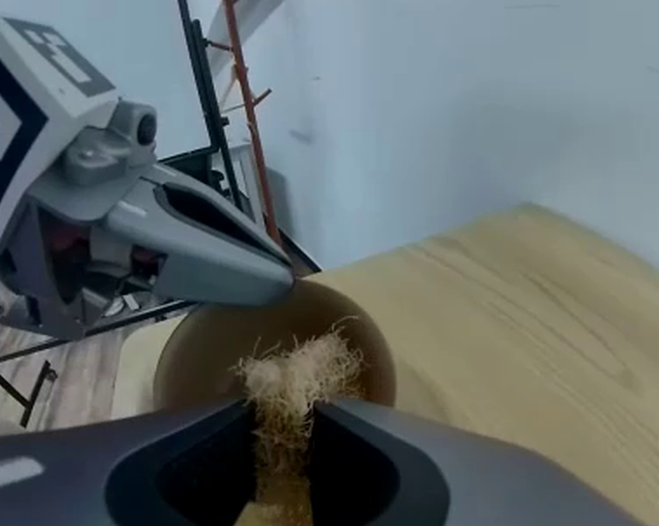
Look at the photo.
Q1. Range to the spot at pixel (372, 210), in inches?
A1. About 32.0 inches.

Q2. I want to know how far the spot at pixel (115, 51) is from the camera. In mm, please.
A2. About 360 millimeters.

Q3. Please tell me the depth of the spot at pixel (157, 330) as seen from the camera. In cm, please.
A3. It's roughly 22.3 centimeters from the lens.

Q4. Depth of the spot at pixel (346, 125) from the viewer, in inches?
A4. Depth: 29.8 inches.

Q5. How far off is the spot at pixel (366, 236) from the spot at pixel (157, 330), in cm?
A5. About 76.0 centimeters, straight-line.

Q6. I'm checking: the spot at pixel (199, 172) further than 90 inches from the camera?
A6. No.

